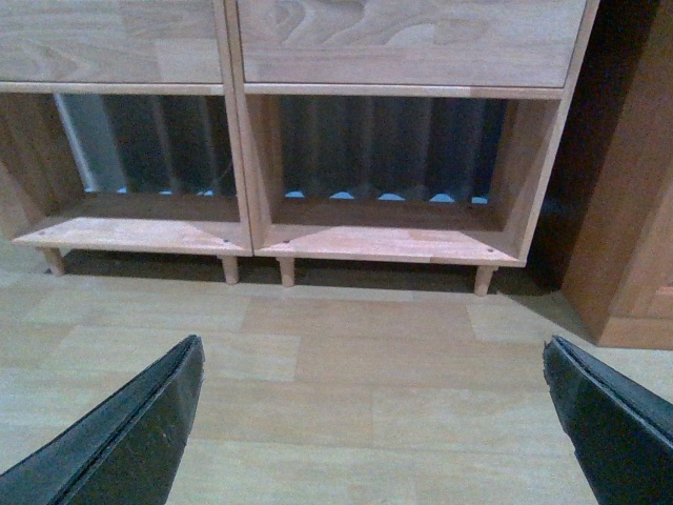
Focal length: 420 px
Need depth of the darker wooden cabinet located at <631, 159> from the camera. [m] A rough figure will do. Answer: Roughly 0.74 m.
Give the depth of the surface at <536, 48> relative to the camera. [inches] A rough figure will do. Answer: I'd estimate 27 in.
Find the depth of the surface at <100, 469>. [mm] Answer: 65 mm or so.
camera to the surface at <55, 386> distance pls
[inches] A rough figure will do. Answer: 31 in.
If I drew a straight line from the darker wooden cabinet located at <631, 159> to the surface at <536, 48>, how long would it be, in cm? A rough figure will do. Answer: roughly 26 cm
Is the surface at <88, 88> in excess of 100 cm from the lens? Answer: no
